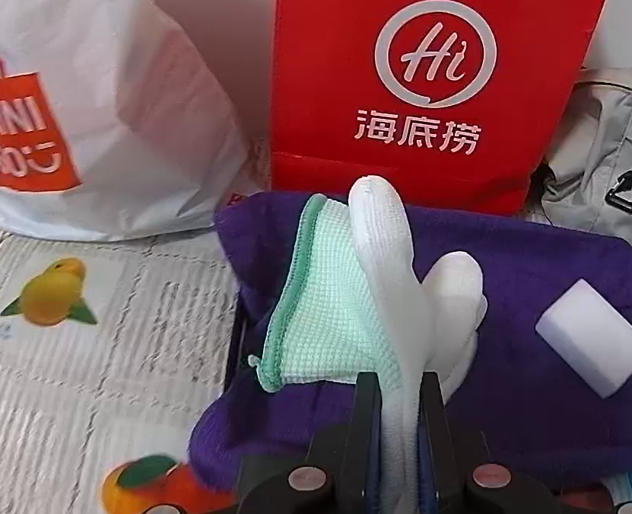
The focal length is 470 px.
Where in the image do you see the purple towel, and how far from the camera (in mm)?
(553, 425), 276 mm

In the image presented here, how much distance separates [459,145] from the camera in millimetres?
348

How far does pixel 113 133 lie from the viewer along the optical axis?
0.26 metres

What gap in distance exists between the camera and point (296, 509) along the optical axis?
6.9 centimetres

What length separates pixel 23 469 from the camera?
0.23 m

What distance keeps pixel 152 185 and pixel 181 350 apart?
0.381 ft

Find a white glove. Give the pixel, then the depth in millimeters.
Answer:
(401, 288), 121 millimeters

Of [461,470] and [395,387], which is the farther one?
[395,387]

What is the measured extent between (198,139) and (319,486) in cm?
29.6

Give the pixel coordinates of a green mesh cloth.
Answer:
(326, 318)

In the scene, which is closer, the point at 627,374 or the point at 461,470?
the point at 461,470

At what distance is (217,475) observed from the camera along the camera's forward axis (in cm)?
22.8

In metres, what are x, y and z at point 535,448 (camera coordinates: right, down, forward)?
(0.141, 0.127, 0.265)

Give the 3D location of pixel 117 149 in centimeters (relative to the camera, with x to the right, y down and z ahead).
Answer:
(-12.6, -6.6, 27.0)

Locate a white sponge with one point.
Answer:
(592,340)

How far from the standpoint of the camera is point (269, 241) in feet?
1.12

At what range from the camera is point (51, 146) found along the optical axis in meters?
0.26

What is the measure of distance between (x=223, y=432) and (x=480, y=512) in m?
0.19

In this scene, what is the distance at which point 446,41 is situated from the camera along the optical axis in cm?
28.7

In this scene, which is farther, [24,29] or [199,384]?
[199,384]

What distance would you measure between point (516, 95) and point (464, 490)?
31.4 cm
